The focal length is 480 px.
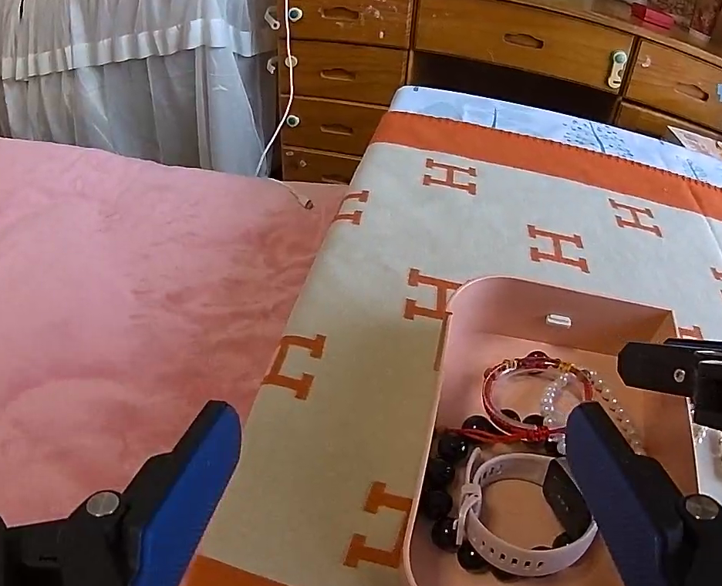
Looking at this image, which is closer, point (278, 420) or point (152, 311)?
point (278, 420)

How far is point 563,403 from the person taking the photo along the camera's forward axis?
0.223 m

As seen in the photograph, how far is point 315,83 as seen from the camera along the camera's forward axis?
1.103m

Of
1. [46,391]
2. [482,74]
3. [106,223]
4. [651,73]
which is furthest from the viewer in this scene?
[482,74]

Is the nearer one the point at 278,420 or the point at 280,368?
the point at 278,420

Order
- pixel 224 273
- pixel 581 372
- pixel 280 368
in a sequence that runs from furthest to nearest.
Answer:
pixel 224 273 > pixel 280 368 > pixel 581 372

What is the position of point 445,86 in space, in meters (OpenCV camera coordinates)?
(0.203, -0.510, 1.082)

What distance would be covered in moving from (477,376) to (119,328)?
14.23 inches

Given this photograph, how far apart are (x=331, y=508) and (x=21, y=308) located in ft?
1.524

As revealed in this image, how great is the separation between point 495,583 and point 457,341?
13.4cm

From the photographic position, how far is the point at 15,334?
426 millimetres

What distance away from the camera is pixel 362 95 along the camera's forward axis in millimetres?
1097

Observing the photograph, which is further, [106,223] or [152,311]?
[106,223]

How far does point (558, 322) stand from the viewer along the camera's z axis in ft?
0.823

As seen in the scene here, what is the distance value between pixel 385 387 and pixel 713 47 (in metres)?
1.217

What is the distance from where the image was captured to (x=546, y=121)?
0.501 meters

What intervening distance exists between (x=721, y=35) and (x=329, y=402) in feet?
4.511

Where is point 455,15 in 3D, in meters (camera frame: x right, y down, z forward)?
(0.197, -0.609, 0.896)

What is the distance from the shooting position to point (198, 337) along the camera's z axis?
43.5 centimetres

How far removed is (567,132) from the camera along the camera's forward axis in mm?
487

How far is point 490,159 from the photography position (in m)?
0.424

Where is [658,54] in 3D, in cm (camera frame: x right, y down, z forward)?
(64.3, -52.6, 79.4)

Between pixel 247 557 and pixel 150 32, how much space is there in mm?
1212
